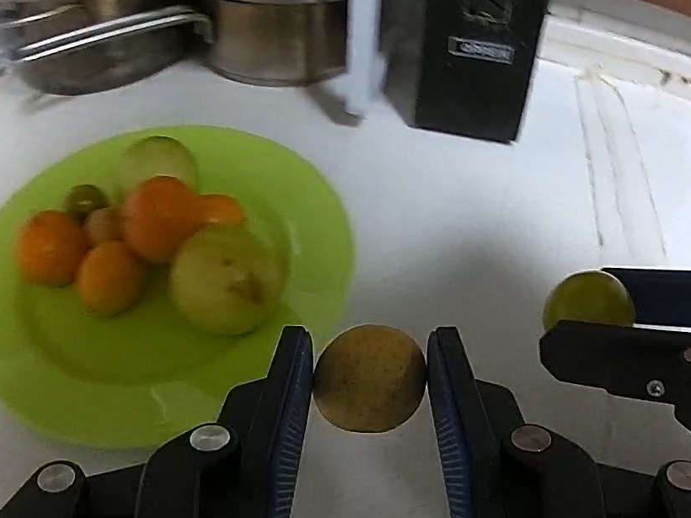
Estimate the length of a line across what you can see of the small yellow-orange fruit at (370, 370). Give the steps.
Real size ≈ 2.7 cm
Opposite edges: (364, 433), (376, 325)
Apparent size = sqrt((376 - 364)^2 + (433 - 325)^2) = 109 px
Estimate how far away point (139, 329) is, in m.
0.230
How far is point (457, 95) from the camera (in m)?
0.360
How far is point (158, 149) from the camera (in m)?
0.263
